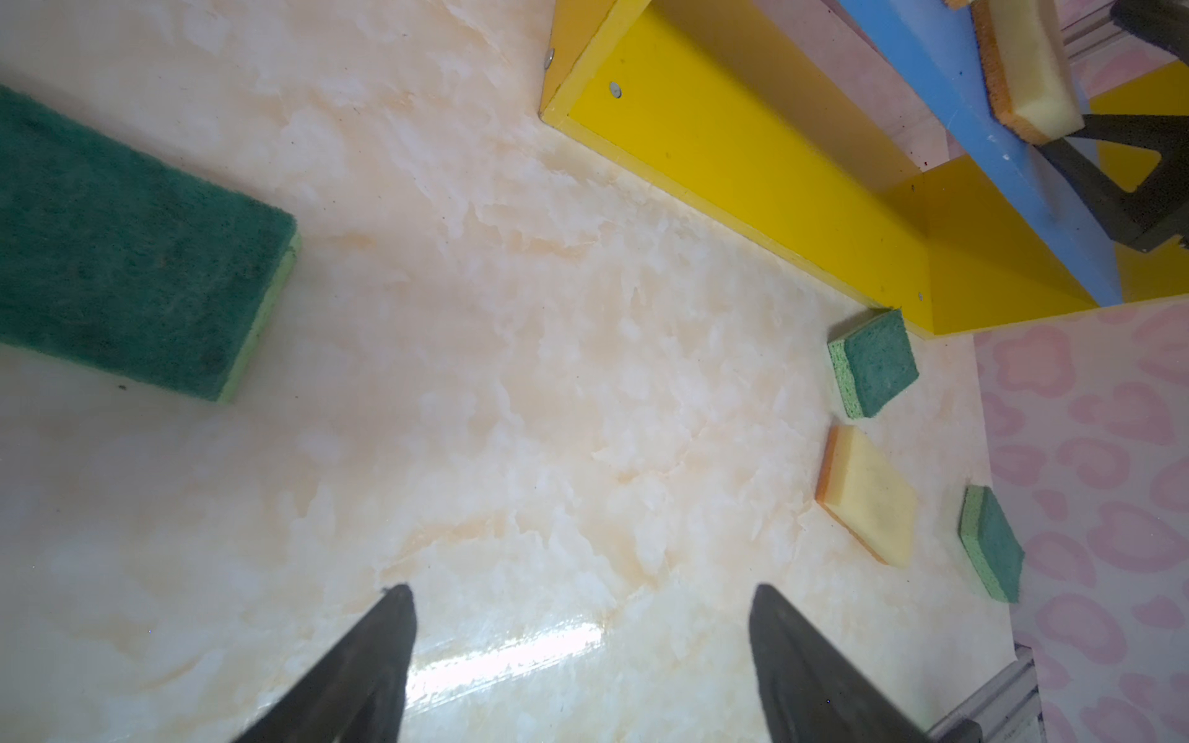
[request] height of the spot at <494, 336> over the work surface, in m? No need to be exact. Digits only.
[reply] 0.00
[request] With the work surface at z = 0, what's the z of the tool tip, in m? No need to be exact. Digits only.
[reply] 0.12
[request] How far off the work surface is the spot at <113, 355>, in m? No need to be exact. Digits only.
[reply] 0.02
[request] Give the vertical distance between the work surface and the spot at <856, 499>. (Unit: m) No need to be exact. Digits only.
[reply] 0.02
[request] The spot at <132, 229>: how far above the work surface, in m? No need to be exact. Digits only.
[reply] 0.02
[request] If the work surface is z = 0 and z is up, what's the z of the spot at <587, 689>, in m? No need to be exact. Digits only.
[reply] 0.00
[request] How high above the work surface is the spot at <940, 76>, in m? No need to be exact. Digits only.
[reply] 0.14
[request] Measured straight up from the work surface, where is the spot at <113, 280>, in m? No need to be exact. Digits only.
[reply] 0.02
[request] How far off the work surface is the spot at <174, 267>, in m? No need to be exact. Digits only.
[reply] 0.02
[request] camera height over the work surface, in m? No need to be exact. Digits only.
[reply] 0.20
